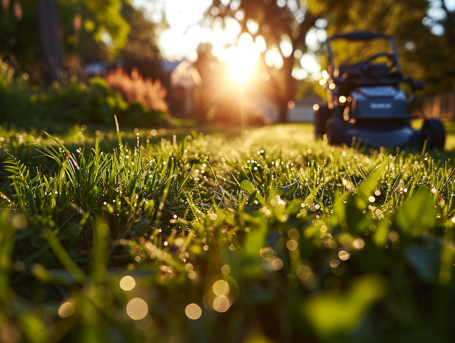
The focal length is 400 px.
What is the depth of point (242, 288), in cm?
120.3
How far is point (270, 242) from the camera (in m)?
1.26
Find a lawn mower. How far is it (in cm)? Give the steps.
Pixel: (372, 101)
Endpoints: (326, 43), (441, 149)
Size in pixels = sqrt((441 - 326)**2 + (149 - 43)**2) = 156 px
True size ~ 105.2 cm
Depth = focal length * true size / size in pixels = 400 * 105.2 / 156 = 269.7 cm
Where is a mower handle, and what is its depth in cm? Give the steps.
Pixel: (360, 37)
Endpoints: (325, 43), (394, 41)
Size in pixels = sqrt((394 - 325)**2 + (43 - 41)**2) = 69 px
True size ~ 50.5 cm
Depth = focal length * true size / size in pixels = 400 * 50.5 / 69 = 292.8 cm
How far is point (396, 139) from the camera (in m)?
2.60
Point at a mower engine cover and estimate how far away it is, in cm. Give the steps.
Pixel: (378, 103)
Endpoints: (352, 102), (407, 104)
Size in pixels = sqrt((407 - 352)**2 + (104 - 102)**2) = 55 px
True size ~ 35.6 cm
Depth = focal length * true size / size in pixels = 400 * 35.6 / 55 = 258.9 cm
